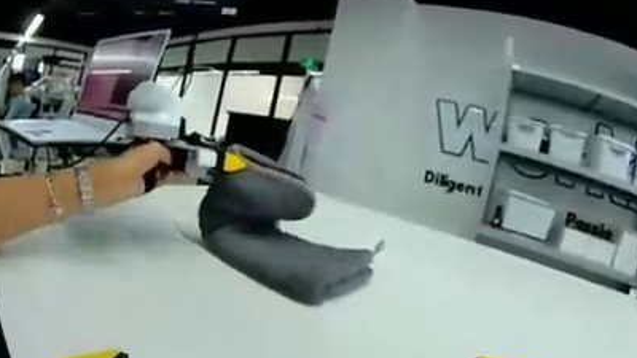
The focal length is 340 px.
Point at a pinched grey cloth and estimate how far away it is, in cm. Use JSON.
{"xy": [246, 204], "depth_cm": 50.2}
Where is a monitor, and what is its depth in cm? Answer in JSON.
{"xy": [125, 61], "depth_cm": 69.0}
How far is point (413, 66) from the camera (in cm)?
268.6
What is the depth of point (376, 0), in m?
2.742
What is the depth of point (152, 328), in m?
0.268
